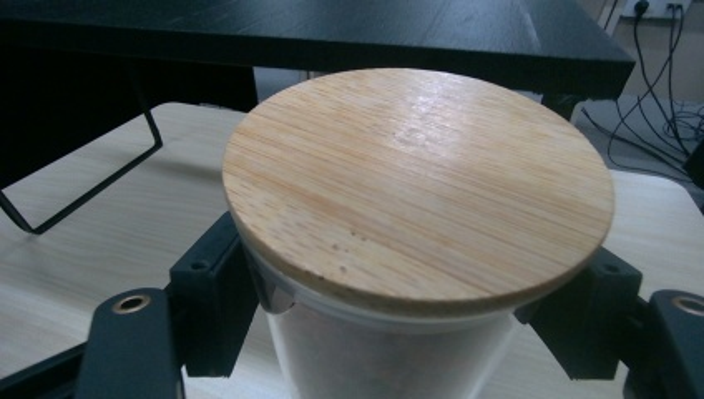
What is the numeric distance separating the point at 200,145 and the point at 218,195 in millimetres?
137

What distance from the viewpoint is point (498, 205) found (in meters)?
0.063

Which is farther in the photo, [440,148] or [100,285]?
[100,285]

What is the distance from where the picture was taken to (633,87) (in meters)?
1.383

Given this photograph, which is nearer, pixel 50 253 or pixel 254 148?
pixel 254 148

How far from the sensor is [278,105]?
0.085 meters

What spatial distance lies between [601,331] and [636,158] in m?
1.971

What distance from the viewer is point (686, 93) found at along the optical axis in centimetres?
135.2

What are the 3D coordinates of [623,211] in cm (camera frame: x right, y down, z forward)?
(33.8, 1.4, 44.2)

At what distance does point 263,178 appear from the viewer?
0.066 m

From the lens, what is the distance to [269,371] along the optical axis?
28.1cm

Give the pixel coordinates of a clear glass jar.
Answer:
(391, 349)

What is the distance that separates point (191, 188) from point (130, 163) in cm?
11.7

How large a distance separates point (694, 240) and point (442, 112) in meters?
0.492

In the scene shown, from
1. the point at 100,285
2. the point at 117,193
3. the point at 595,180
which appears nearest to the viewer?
the point at 595,180

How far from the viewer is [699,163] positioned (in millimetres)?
1117

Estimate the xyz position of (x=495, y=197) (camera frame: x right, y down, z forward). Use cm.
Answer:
(2.6, -0.1, 6.4)

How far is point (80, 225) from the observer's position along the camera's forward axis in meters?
0.425
